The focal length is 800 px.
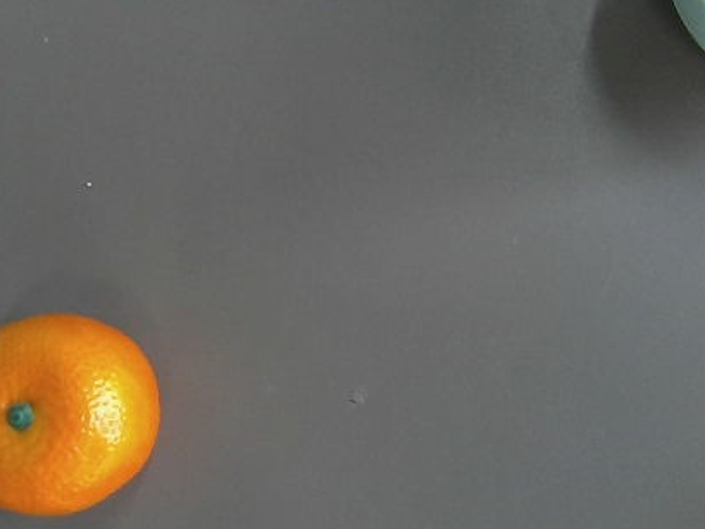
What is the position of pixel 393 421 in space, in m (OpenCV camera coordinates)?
(0.016, 0.062, 0.314)

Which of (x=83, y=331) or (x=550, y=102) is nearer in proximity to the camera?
(x=83, y=331)

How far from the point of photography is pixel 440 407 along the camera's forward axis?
31.4 cm

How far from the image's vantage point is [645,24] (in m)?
0.336

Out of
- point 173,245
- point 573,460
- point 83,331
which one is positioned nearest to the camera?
point 83,331

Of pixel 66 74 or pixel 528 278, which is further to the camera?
pixel 66 74

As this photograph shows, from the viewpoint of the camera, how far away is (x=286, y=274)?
1.067ft

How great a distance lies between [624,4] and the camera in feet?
1.108

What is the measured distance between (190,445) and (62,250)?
0.315 ft

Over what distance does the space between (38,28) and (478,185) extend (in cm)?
20.1

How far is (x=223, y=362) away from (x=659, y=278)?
0.178m

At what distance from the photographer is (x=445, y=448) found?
12.26 inches

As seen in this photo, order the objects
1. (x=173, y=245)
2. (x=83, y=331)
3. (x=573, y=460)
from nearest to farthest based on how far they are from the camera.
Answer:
1. (x=83, y=331)
2. (x=573, y=460)
3. (x=173, y=245)

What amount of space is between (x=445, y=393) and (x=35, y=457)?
150mm

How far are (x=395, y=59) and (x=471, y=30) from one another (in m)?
0.035

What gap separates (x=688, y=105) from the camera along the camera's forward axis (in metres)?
0.329

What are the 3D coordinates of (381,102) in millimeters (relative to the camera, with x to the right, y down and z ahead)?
(12, -68, 335)

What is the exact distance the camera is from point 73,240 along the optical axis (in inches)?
13.04

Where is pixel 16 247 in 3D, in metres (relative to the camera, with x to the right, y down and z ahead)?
(-0.138, -0.007, 0.332)

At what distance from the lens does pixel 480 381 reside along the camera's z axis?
0.315m

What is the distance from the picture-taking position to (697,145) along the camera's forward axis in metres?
0.326

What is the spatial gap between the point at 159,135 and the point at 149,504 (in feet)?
0.492

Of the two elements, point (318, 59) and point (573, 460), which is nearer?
point (573, 460)
